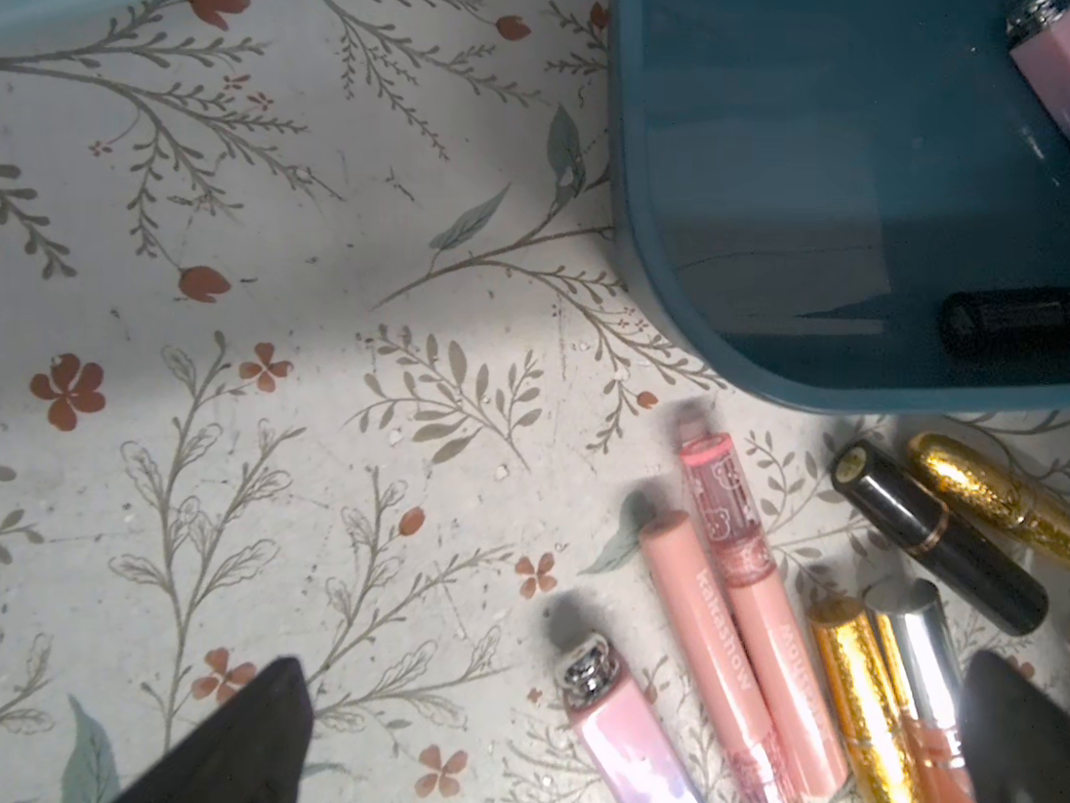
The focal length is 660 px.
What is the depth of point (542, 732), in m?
0.190
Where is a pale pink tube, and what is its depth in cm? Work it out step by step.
Position in the image: (718, 484)
Endpoints: (700, 438), (829, 795)
Size in the image = √((829 − 700)² + (795 − 438)²) = 380 px
True size ≈ 10.7 cm
Depth = focal length × true size ÷ size in the image = 660 × 10.7 ÷ 380 = 18.6 cm
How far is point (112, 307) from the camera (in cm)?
17.1
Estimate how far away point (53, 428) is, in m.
0.166
